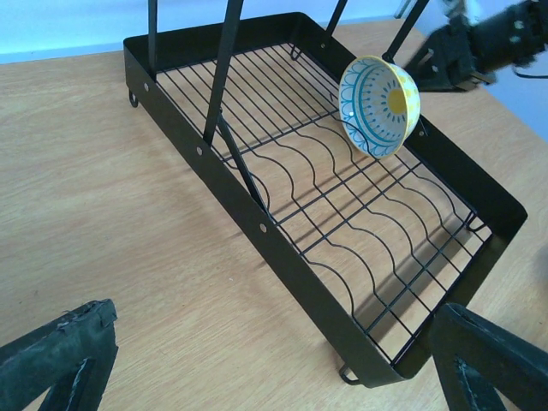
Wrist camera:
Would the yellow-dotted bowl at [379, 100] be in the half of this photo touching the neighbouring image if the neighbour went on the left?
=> no
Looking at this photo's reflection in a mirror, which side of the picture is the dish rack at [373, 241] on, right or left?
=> left
